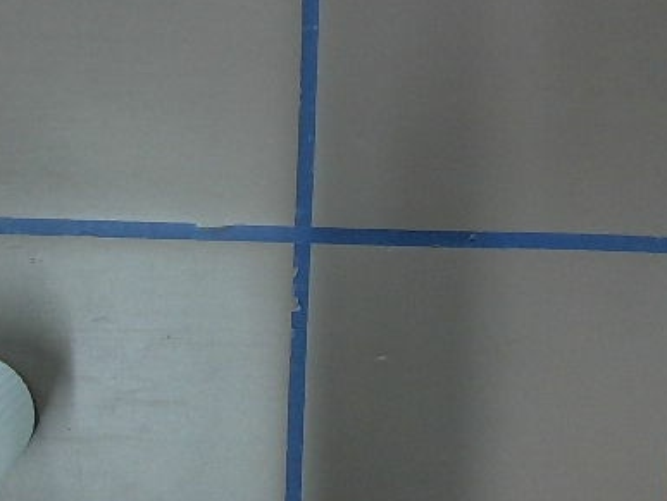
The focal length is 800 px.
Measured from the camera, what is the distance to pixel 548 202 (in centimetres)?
48.3

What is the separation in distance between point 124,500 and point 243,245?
17.5 centimetres

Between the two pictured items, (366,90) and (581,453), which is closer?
(366,90)

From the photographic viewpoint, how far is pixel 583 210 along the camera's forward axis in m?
0.485

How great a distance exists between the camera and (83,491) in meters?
0.489

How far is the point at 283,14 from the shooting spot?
46.2cm

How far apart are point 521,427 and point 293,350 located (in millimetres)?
148

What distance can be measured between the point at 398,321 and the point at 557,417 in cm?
11.5

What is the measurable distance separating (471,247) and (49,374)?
10.50 inches

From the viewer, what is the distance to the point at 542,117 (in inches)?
18.79

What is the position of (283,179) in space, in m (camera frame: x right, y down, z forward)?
(-0.030, -0.042, 0.473)

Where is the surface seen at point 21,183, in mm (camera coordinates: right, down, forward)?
(-184, -40, 464)

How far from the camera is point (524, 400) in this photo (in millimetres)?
497

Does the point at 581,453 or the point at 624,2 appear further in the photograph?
the point at 581,453

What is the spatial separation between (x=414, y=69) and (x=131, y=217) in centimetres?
18.8

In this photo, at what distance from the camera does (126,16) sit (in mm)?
457

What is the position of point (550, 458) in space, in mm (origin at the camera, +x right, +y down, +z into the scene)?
(134, 129, 502)

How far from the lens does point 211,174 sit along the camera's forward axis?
47.0 cm

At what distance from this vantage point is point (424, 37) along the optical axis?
1.535 ft

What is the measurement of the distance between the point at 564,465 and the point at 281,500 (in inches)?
6.93
